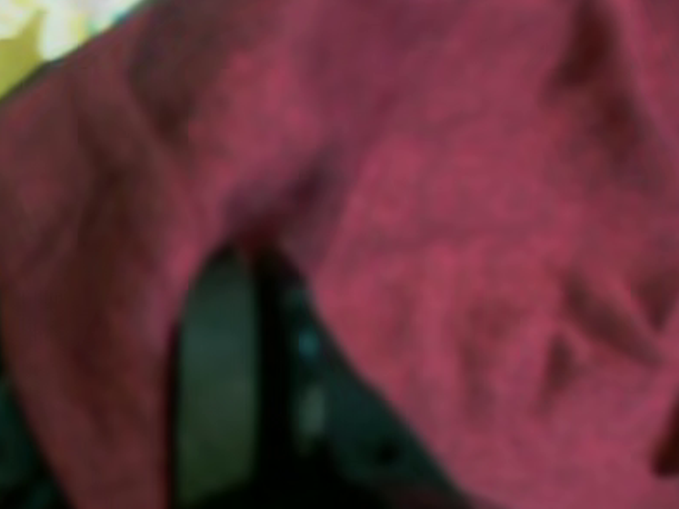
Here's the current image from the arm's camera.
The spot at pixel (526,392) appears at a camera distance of 17.3 centimeters.
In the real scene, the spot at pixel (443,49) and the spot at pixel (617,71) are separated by 3.4 centimeters, point to point.
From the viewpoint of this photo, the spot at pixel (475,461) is 16.7 centimeters away.
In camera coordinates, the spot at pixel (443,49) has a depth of 16.6 centimeters.
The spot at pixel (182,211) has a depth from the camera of 11.3 centimeters.
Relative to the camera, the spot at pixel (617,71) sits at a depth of 17.9 centimeters.
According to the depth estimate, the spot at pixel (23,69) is 14.5 centimeters from the camera.
